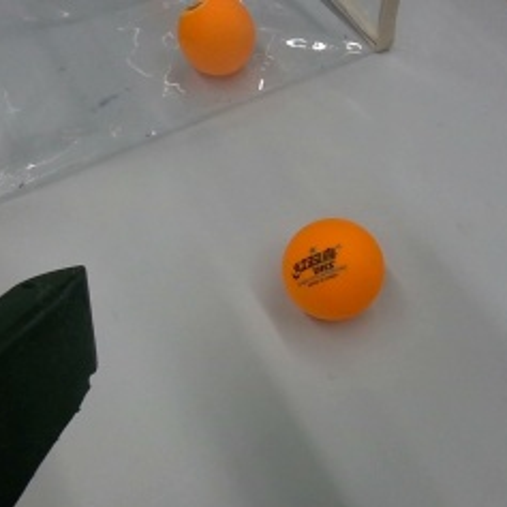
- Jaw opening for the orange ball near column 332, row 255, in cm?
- Roughly 3.7 centimeters
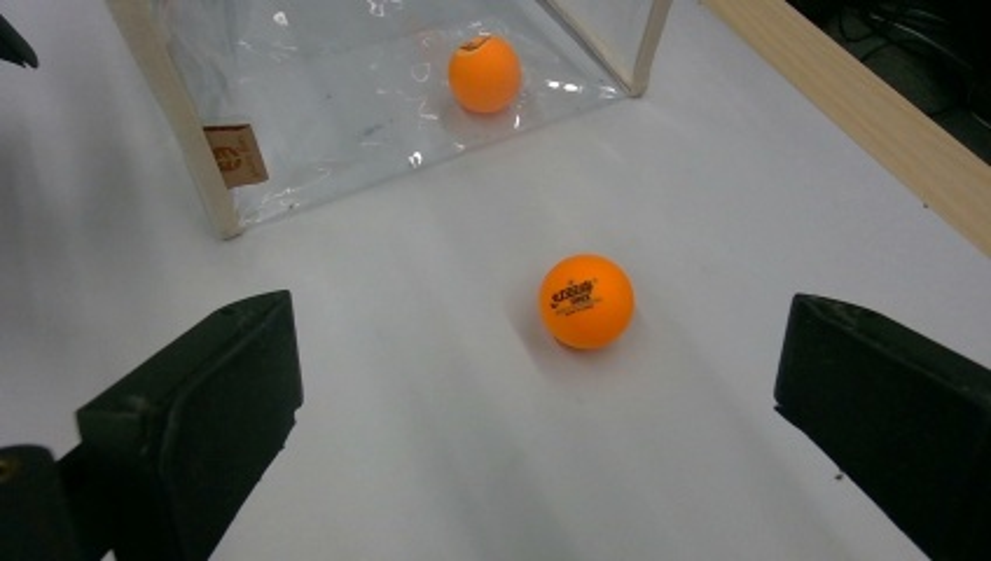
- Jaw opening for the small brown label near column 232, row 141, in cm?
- Roughly 1.7 centimeters
